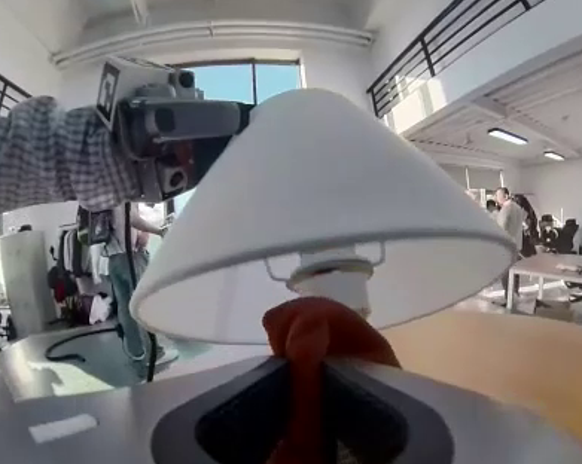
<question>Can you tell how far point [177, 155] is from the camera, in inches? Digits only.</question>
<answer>8.7</answer>
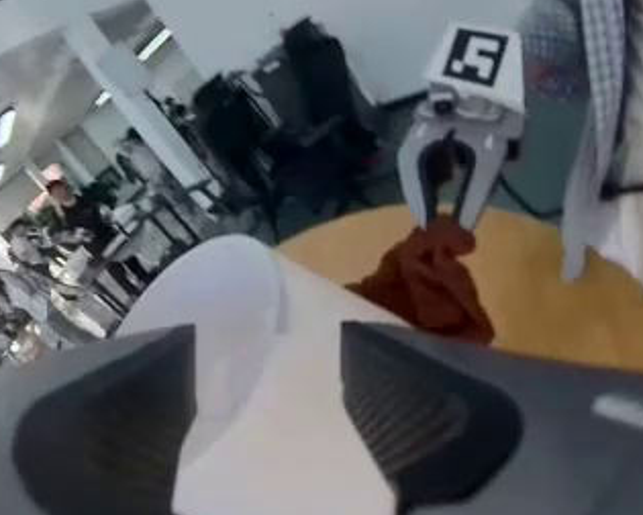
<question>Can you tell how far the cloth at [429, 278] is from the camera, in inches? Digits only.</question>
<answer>9.7</answer>
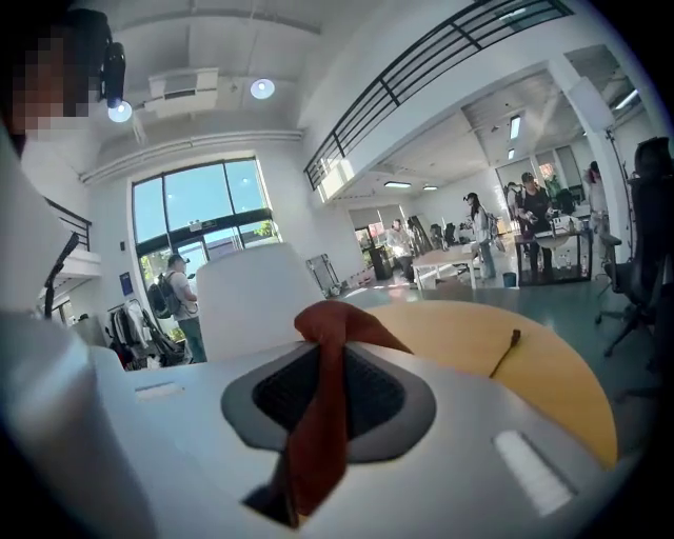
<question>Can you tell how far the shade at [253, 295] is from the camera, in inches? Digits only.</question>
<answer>5.5</answer>
